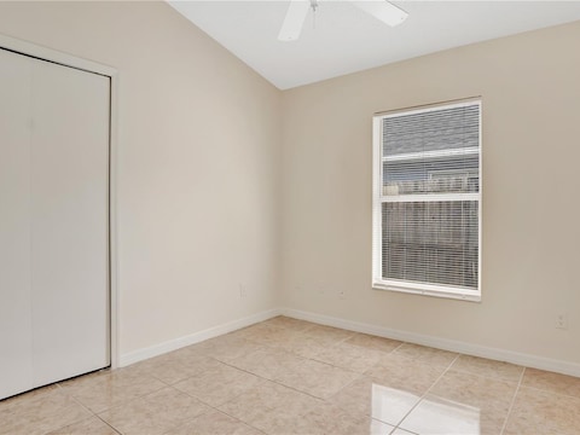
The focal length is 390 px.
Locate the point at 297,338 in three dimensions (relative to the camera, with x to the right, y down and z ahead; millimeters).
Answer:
(79, 1152, 3685)

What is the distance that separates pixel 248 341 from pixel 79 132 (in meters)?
2.24

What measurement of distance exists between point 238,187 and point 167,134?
942 mm

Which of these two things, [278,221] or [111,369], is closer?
[111,369]

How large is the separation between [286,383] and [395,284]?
152 cm

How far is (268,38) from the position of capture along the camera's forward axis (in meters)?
3.54

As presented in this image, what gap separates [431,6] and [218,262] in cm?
283

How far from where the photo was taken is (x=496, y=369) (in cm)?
288

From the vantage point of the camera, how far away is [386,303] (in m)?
3.68

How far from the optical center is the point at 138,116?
3.17 meters

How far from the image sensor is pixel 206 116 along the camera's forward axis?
370cm

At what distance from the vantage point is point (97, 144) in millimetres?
2950

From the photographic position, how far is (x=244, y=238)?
412 centimetres

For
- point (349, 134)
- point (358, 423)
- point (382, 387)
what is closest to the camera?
point (358, 423)

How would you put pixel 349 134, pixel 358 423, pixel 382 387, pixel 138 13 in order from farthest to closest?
pixel 349 134, pixel 138 13, pixel 382 387, pixel 358 423

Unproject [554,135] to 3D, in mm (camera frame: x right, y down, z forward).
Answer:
(1953, -602, 2798)

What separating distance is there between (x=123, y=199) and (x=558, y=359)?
349 centimetres

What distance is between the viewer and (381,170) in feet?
12.5

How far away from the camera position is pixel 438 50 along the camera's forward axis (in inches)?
130

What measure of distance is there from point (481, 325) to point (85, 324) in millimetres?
3077

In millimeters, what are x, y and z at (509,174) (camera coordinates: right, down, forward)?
(1731, -338, 2998)

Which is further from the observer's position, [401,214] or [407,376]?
[401,214]
